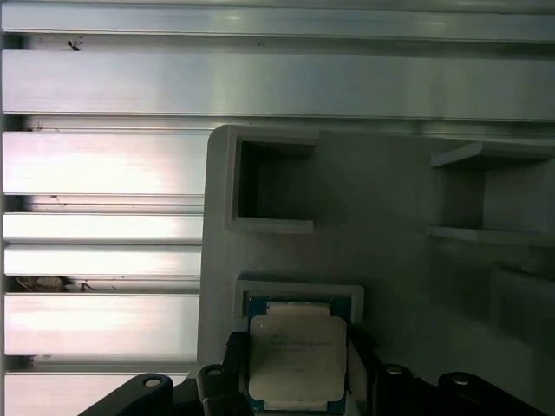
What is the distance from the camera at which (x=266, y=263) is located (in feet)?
0.535

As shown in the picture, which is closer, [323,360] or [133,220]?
[323,360]

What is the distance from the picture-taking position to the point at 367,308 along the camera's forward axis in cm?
16.5

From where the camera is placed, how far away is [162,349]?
17.0cm

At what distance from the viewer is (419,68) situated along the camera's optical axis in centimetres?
17.0

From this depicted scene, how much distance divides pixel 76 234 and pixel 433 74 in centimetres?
19.4

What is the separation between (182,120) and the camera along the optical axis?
0.554 feet

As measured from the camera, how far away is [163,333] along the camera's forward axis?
170mm

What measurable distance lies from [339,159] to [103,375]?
159mm

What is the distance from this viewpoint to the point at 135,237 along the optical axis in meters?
0.170

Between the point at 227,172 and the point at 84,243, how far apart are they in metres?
0.094

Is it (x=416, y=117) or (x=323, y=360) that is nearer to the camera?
(x=323, y=360)

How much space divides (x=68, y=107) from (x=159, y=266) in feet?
0.297

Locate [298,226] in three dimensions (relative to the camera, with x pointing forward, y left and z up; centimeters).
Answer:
(12.5, -0.8, -0.5)

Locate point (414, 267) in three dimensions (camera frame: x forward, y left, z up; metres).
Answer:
(0.165, -0.067, -0.026)

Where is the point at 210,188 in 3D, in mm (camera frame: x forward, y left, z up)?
(163, 31, 12)

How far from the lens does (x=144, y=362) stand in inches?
6.73

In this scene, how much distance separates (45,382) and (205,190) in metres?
0.126

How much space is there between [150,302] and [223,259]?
0.044 metres

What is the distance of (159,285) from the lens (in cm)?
17.1

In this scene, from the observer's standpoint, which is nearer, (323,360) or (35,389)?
(323,360)
